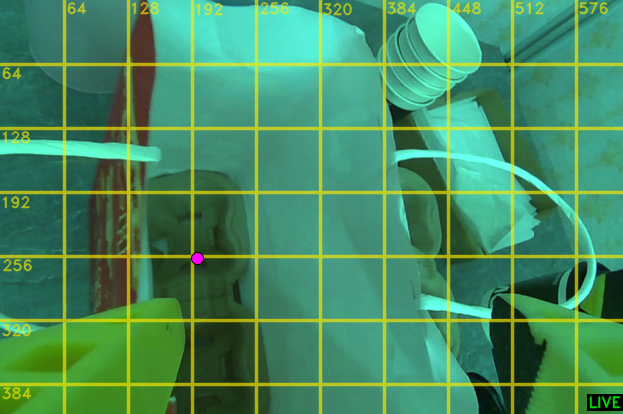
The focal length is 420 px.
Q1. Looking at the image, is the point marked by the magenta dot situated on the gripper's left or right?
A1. Left

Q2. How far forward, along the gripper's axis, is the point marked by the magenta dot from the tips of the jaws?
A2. About 22.7 centimetres

